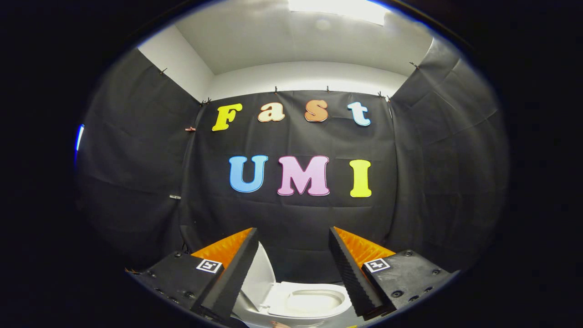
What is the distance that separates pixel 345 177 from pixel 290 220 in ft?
1.623

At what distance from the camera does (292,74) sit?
173.9 centimetres

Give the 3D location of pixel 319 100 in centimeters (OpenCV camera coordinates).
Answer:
(21.6, -73.0, 122.0)

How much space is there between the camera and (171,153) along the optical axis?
0.891 m

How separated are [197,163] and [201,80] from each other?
161.6 cm

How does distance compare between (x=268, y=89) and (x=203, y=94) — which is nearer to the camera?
(x=268, y=89)

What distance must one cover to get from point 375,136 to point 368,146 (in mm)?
150

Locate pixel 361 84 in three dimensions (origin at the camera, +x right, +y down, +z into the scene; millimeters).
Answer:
(981, -1459, 1718)

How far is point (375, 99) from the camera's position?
49.27 inches

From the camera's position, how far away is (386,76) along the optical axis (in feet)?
6.262

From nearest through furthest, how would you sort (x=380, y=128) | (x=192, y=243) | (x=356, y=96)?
(x=192, y=243)
(x=380, y=128)
(x=356, y=96)

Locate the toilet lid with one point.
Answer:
(258, 278)

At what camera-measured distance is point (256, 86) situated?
5.436 ft

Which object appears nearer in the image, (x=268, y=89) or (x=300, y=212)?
(x=300, y=212)

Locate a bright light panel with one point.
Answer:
(339, 8)

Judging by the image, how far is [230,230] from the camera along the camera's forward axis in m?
0.917

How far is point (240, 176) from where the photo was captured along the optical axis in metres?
1.004

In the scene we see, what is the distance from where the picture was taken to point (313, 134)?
43.04 inches

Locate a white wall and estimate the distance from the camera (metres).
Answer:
(310,75), 1.736 metres

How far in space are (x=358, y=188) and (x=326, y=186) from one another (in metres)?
0.227
